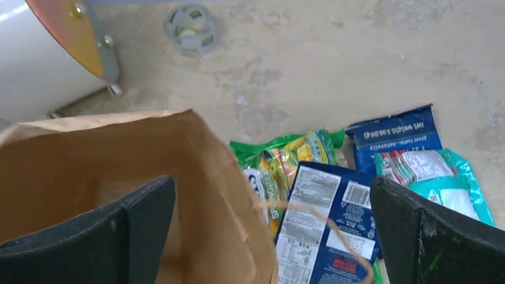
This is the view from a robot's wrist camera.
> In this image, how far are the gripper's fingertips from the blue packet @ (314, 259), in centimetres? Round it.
32
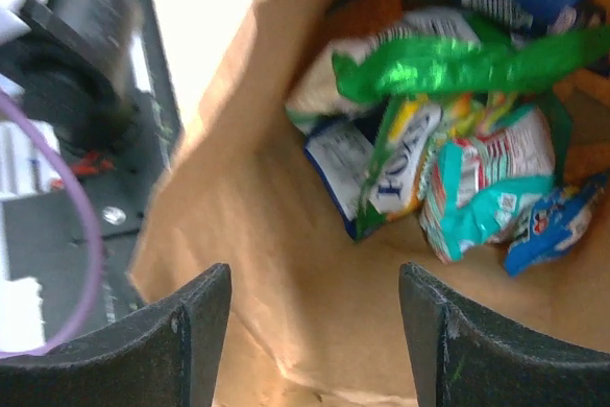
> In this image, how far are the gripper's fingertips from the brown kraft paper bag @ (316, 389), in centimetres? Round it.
12
